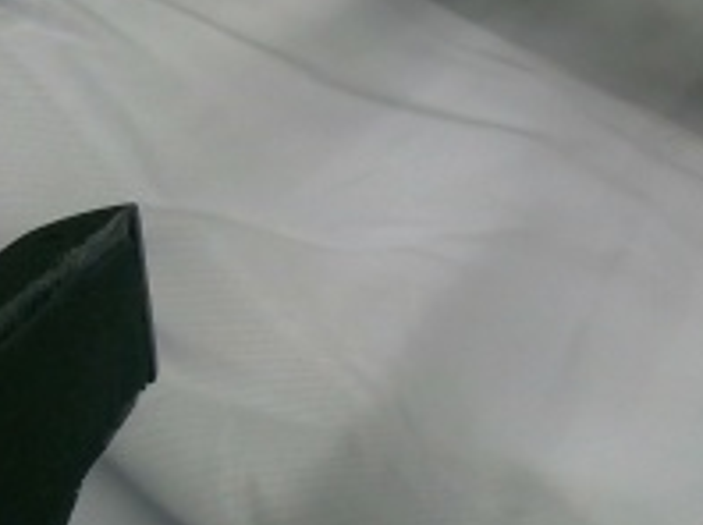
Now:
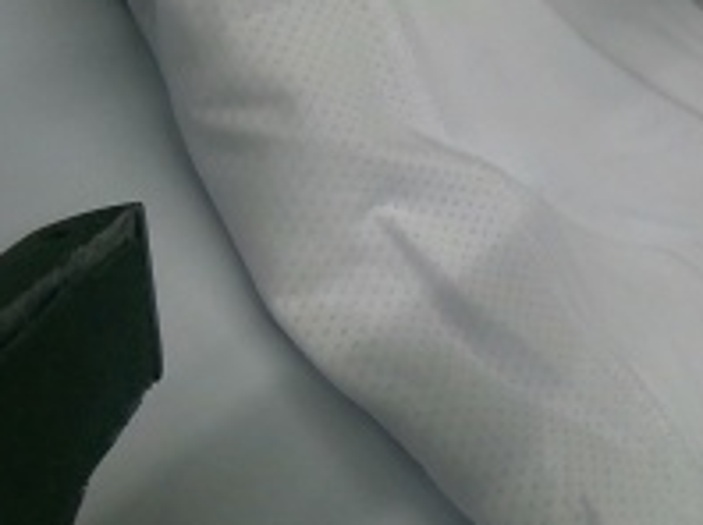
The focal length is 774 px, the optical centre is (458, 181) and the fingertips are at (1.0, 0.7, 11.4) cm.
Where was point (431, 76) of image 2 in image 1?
[142, 150]
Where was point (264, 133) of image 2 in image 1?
out of view
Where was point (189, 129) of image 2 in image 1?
out of view
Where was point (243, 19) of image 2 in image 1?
out of view
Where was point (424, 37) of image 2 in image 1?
[135, 119]
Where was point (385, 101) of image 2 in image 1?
[84, 183]
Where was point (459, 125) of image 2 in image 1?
[174, 187]
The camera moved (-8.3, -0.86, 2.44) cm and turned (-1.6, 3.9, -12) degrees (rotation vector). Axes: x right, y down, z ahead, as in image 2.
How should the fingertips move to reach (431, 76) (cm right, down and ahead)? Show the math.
Same point in image 1: (142, 150)
Lens distortion: small
Corrected for the turn = (142, 150) rotated by (1.6, -3.9, 12) degrees = (94, 54)
Shift in x = 94 - 431 = -337 px
Pixels from centre = 94 - 458 = -364 px
Depth = (focal length * move right - pixels from centre * move ahead) / shift = (774 * (-8.3) - (-364) * 2.44) / (-337) = (-6424.2 - (-888.16)) / (-337) = -5536.04 / (-337) = 16.4 cm
Right of the camera = (x - centre x) * depth / focal length = (431 - 458) * 16.4 / 774 = -0.6 cm
Down from the camera = (y - centre y) * depth / focal length = (76 - 181) * 16.4 / 774 = -2.2 cm
Offset = (right, down, depth) - fingertips = (-0.6, -2.2, 16.4) - (1.0, 0.7, 11.4) = (-1.6, -2.9, 5.0) cm
Between the fingers? no
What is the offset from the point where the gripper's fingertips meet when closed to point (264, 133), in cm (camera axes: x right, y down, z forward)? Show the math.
Same point in image 1: out of view, so can't triangulate
Depth by eye ~ 13.0 cm
Right of the camera = (x - centre x) * depth / focal length = (264 - 458) * 13.0 / 774 = -3.3 cm
Down from the camera = (y - centre y) * depth / focal length = (133 - 181) * 13.0 / 774 = -0.8 cm
Offset = (right, down, depth) - fingertips = (-3.3, -0.8, 13.0) - (1.0, 0.7, 11.4) = (-4.3, -1.5, 1.6) cm
Between the fingers? no
